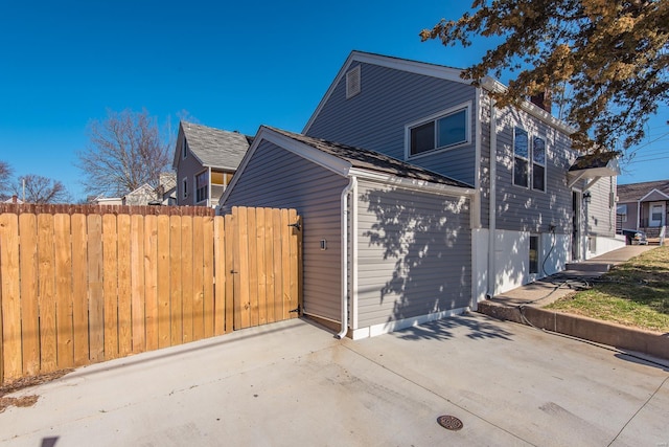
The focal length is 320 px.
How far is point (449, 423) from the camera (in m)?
2.922
